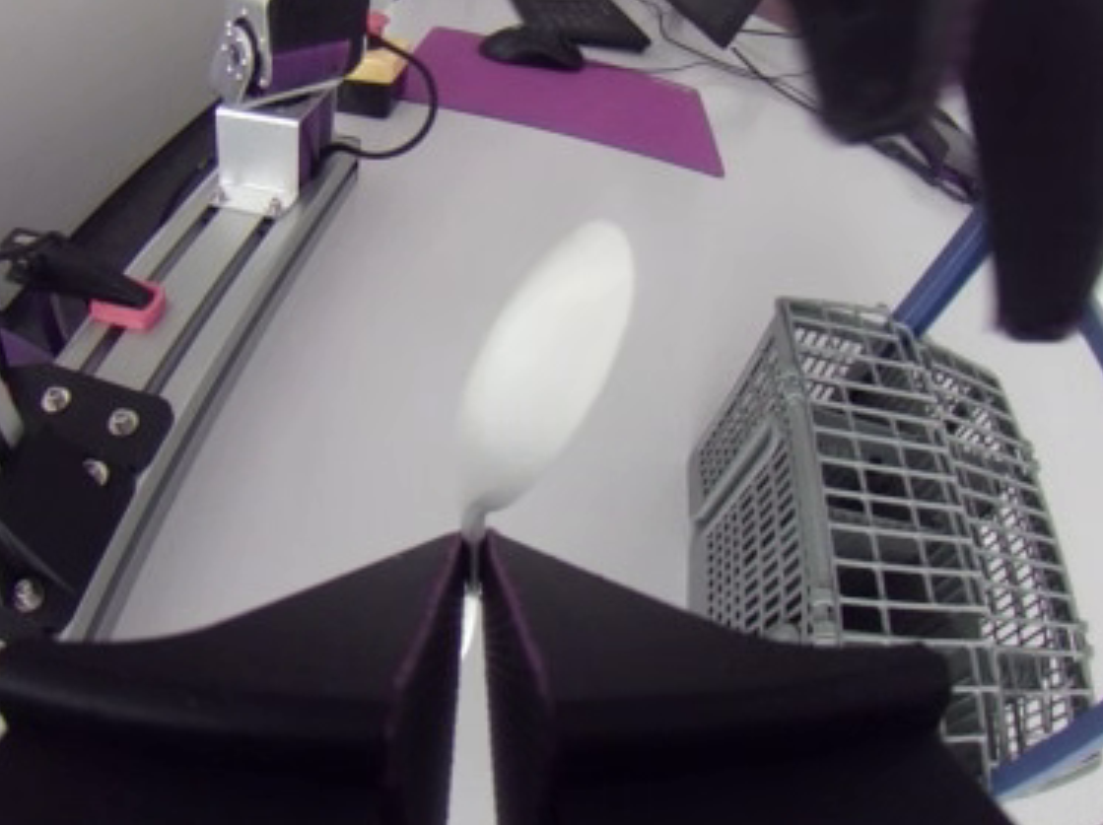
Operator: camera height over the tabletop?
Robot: 28.1 centimeters.
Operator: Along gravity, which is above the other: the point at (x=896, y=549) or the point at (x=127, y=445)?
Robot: The point at (x=896, y=549).
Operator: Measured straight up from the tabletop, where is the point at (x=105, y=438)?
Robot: 4.7 centimeters.
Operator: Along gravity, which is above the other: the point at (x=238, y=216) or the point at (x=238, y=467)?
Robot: The point at (x=238, y=216).
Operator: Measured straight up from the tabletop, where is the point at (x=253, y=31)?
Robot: 15.5 centimeters.
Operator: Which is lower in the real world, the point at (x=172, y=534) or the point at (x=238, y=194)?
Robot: The point at (x=172, y=534).
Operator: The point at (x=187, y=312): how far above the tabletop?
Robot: 4.1 centimeters.
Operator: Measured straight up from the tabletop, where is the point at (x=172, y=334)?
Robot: 4.0 centimeters.
